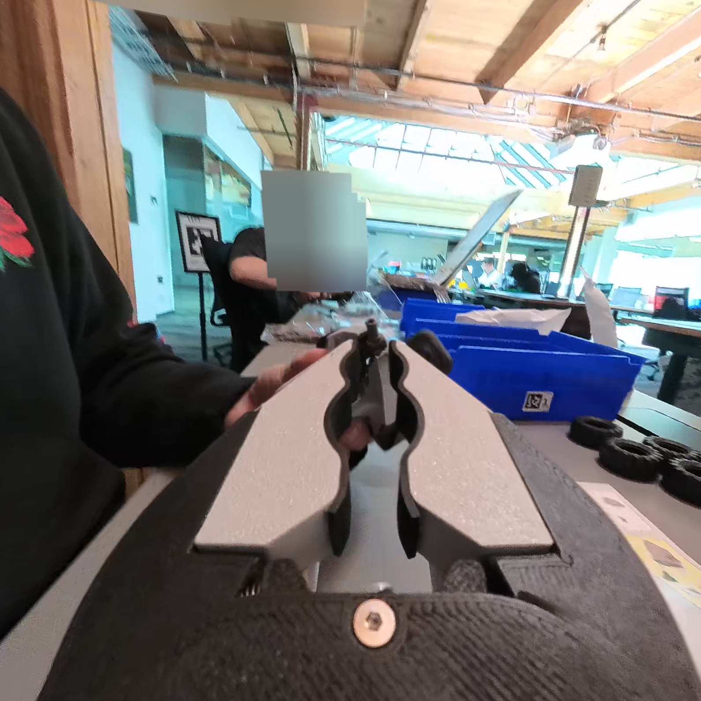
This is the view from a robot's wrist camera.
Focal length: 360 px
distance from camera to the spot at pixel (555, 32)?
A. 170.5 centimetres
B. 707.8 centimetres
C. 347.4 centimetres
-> C. 347.4 centimetres
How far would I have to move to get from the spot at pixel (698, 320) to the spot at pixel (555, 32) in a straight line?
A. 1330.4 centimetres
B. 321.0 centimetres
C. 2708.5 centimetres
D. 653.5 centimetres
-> B. 321.0 centimetres
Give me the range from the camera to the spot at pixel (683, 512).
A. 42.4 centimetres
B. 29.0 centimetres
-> B. 29.0 centimetres
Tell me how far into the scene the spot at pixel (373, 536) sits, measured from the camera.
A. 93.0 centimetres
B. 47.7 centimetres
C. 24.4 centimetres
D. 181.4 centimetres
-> C. 24.4 centimetres
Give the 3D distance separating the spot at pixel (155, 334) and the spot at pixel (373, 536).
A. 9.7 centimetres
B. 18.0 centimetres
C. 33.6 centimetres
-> C. 33.6 centimetres
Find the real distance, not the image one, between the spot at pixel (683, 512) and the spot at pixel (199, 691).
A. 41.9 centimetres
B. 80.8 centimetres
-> A. 41.9 centimetres
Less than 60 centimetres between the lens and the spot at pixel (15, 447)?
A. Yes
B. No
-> A. Yes
